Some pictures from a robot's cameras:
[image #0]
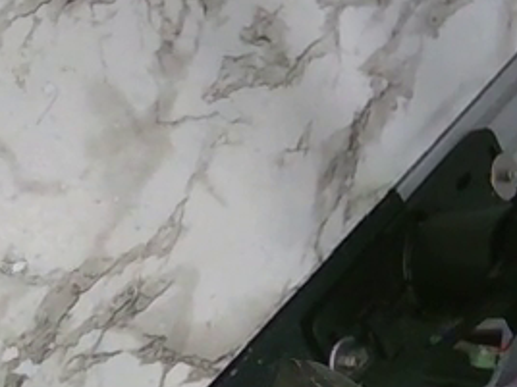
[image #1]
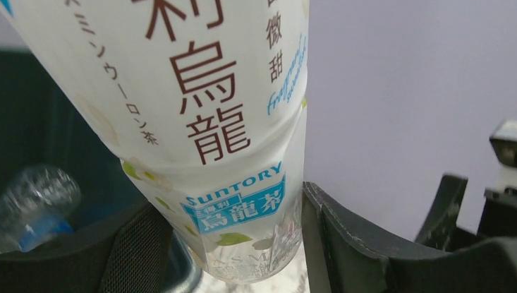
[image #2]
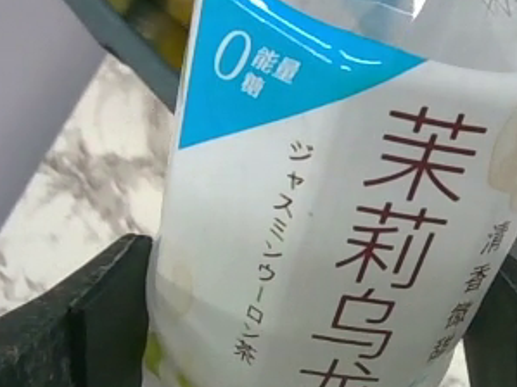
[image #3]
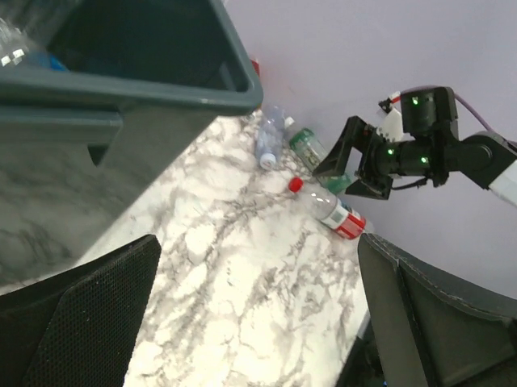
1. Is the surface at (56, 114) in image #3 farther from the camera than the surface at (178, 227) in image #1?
yes
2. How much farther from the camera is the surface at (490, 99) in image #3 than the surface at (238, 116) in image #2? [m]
0.552 m
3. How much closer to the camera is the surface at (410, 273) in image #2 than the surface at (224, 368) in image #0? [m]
0.324 m
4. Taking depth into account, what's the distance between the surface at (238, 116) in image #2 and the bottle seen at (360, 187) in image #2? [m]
0.018 m
